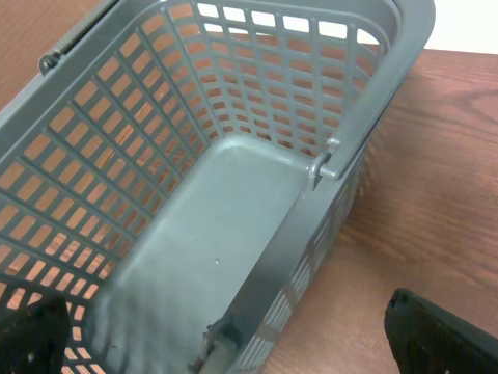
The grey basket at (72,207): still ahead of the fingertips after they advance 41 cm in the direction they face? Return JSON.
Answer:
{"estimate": false}
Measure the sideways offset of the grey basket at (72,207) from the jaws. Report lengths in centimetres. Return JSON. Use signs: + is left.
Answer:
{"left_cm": 17.4}
